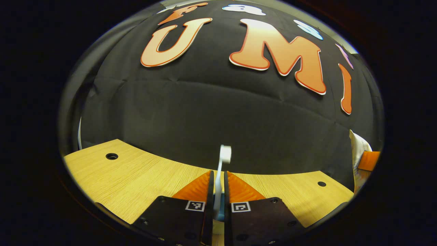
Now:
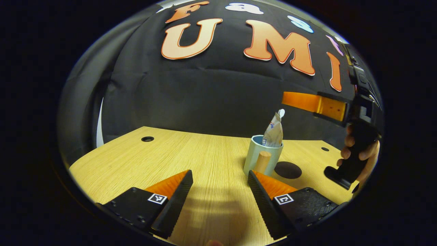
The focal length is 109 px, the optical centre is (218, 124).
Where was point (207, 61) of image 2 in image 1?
[182, 70]
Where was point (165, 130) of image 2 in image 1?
[135, 148]
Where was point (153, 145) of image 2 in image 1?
[113, 165]
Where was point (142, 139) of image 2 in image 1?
[106, 155]
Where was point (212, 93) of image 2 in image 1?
[183, 112]
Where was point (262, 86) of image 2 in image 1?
[251, 107]
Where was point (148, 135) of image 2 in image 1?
[114, 152]
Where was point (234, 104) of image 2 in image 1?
[210, 130]
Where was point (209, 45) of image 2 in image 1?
[187, 49]
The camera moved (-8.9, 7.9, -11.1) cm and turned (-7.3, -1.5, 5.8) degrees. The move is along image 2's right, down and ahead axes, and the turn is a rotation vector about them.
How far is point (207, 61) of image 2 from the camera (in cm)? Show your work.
Same point in image 1: (182, 70)
Lens distortion: too large to triangulate
Estimated depth ≈ 40.4 cm
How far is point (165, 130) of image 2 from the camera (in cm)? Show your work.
Same point in image 1: (135, 148)
Lens distortion: too large to triangulate
Estimated depth ≈ 54.9 cm
